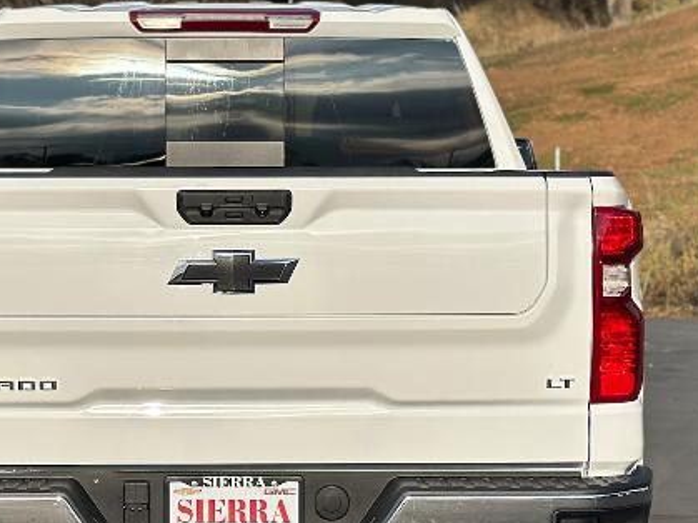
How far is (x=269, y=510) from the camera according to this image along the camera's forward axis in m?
5.01

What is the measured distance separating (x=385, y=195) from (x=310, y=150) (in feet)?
5.00

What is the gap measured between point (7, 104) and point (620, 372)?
225 centimetres

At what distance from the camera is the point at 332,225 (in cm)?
495

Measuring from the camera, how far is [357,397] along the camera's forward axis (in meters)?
5.00

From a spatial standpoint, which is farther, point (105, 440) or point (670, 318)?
point (670, 318)

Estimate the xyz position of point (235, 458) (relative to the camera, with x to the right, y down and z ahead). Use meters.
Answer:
(-0.28, 0.49, 4.99)

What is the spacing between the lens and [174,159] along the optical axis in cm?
605

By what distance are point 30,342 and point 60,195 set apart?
367 millimetres

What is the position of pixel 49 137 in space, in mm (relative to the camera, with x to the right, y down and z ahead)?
(-926, -383, 6188)

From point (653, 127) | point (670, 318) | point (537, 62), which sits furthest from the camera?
point (537, 62)

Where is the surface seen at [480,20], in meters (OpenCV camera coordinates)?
(3.34, -6.13, 51.38)

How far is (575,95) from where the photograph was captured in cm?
3559

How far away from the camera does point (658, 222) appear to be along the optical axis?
896 inches

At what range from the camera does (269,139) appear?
648cm

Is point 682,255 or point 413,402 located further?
point 682,255

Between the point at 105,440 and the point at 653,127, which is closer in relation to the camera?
the point at 105,440

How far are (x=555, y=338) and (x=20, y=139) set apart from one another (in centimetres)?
200

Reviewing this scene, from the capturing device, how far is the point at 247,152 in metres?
6.28

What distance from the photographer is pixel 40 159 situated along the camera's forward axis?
20.2 ft

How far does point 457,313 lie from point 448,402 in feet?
0.72

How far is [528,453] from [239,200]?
95 centimetres

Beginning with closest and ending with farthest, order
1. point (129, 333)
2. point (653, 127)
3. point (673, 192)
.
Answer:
point (129, 333)
point (673, 192)
point (653, 127)
